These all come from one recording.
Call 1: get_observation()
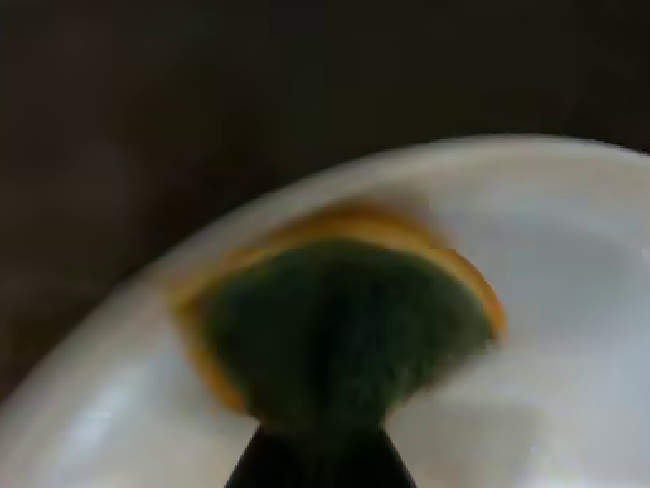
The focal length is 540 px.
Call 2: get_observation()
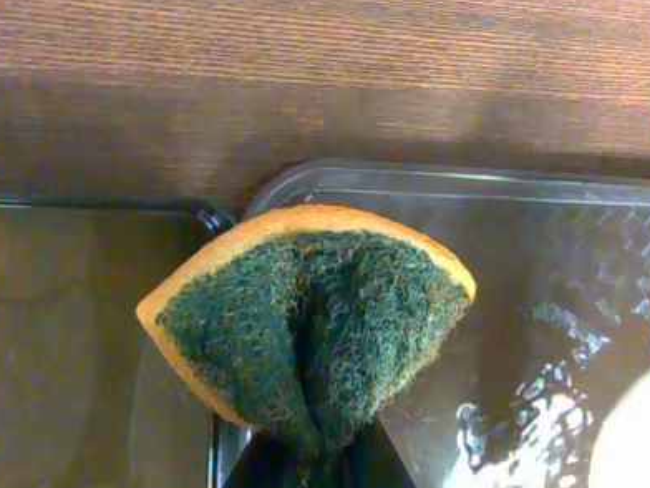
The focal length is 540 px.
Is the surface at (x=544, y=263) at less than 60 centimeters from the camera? Yes
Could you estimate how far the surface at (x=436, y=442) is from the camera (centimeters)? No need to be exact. Roughly 30 centimeters
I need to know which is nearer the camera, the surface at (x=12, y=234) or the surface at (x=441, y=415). The surface at (x=12, y=234)
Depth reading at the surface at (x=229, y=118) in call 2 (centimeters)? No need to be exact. Roughly 25 centimeters
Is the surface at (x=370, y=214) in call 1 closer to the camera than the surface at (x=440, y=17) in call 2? Yes
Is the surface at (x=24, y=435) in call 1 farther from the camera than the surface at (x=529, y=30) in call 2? No
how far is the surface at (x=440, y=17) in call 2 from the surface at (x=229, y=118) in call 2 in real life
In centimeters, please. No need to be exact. Roughly 12 centimeters
